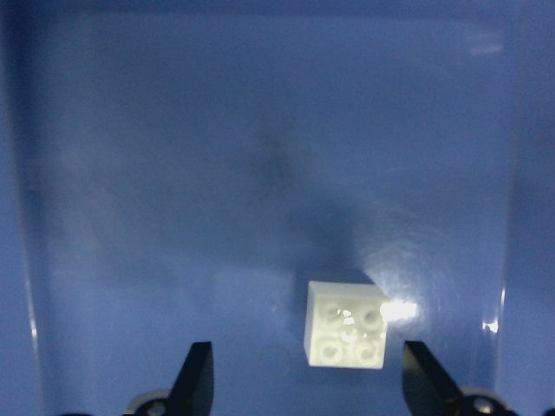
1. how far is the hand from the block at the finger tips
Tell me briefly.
2.3 centimetres from the fingertips.
